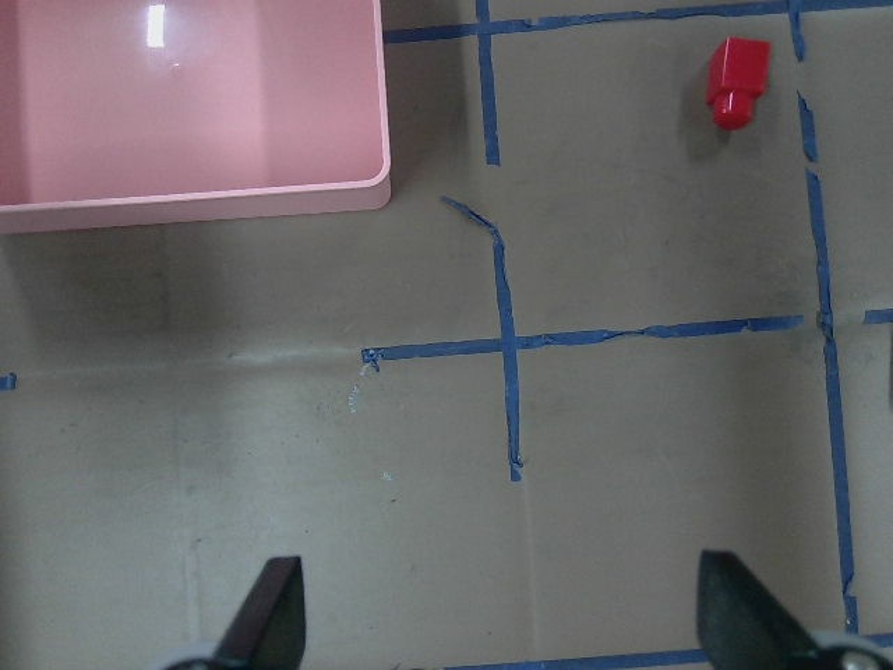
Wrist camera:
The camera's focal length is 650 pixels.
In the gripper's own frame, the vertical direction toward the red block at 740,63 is up.
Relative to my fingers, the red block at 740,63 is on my right.
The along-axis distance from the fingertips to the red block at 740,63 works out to 32.0 centimetres.
